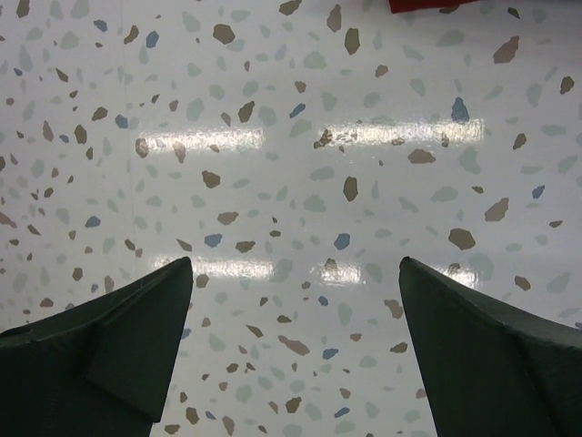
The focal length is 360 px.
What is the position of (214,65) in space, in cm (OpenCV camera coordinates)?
(-7.5, -14.2, 31.7)

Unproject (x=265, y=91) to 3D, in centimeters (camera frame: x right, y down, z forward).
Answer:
(-2.9, -11.5, 31.0)

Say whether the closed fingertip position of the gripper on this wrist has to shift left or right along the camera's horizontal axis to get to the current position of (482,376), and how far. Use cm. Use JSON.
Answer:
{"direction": "right", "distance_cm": 4.5}

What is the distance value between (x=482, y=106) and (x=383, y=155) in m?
0.08

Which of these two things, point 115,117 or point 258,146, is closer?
point 258,146

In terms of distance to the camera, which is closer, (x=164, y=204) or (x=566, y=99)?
(x=566, y=99)

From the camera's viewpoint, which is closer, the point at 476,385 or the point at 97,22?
the point at 476,385

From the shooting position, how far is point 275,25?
301mm

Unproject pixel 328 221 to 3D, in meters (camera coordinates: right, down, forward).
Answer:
(0.026, -0.002, 0.311)

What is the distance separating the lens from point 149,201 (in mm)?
348

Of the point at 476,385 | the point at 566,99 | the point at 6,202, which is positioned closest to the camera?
the point at 476,385

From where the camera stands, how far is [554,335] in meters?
0.07

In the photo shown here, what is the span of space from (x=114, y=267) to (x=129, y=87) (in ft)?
0.59

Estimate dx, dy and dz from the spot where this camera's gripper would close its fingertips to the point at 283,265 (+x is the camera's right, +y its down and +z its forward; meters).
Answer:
(-0.012, 0.019, 0.176)

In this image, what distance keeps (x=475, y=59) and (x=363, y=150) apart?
0.352 ft

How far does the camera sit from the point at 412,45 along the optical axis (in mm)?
279

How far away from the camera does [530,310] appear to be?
0.928 feet

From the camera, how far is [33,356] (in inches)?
2.37

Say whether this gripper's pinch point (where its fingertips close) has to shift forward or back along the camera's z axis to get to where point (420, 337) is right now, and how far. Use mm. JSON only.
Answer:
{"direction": "back", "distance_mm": 25}

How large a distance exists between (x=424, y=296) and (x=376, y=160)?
19.3 cm

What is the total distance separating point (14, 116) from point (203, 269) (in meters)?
0.26

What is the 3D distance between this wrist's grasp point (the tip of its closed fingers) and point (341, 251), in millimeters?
167

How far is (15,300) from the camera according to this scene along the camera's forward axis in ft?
1.32

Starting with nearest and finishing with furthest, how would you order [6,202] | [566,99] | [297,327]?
[566,99], [297,327], [6,202]

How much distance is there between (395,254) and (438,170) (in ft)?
0.25

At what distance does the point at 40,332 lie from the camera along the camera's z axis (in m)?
0.07

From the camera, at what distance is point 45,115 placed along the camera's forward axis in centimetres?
36.3
